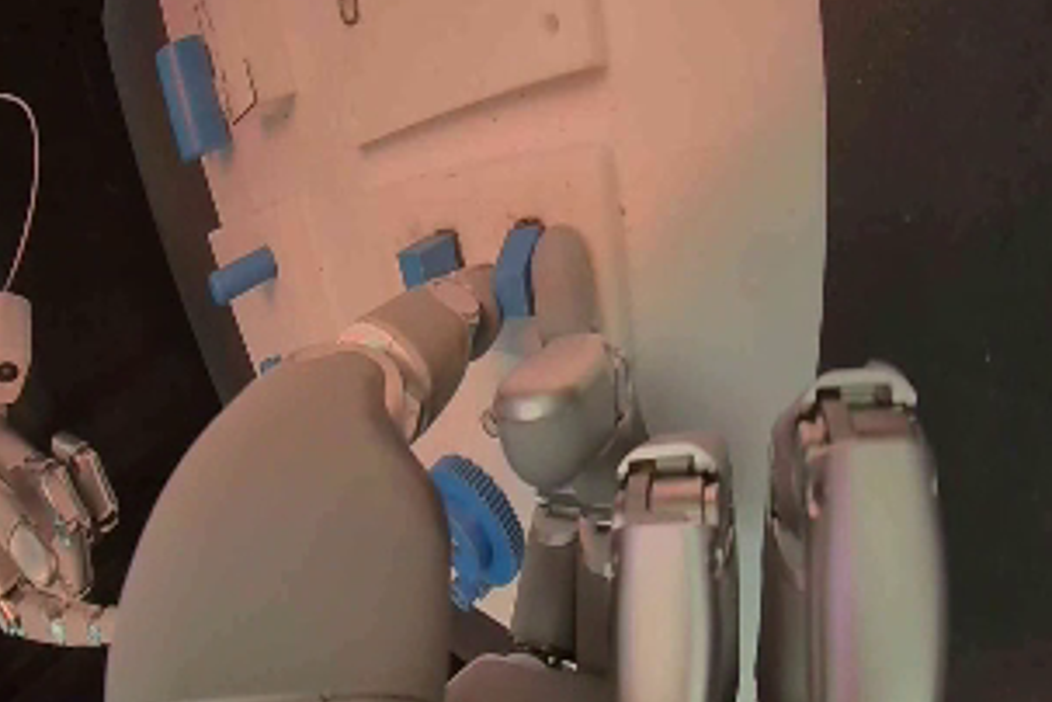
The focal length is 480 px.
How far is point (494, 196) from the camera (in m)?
0.137
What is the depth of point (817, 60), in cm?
7.3
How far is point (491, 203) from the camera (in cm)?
13.9
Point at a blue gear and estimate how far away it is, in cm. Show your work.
Location: (487, 543)
Opposite edges: (470, 463), (491, 590)
Size in the image = √((491 - 470)² + (590 - 463)²) = 129 px
Physical size ≈ 5.8 cm
Depth = focal length × physical size / size in the image = 480 × 5.8 / 129 = 21.6 cm
